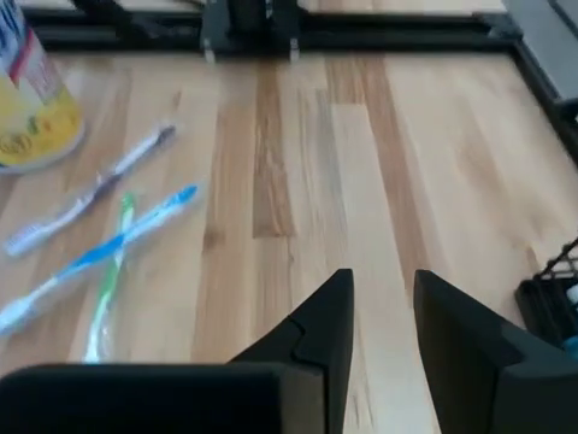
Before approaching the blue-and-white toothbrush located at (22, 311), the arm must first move 247 millimetres to the left and 106 millimetres down.
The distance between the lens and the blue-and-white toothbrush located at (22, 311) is 282 millimetres.
